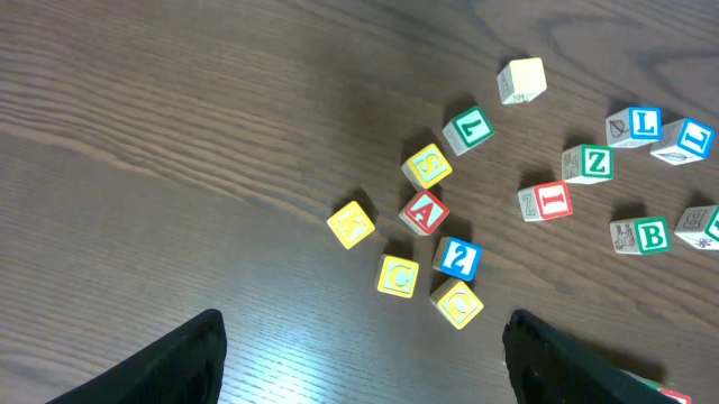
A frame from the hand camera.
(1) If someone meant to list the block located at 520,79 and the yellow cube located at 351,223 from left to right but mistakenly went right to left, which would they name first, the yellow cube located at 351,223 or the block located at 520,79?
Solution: The block.
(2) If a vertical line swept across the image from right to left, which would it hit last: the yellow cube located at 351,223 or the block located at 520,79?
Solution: The yellow cube.
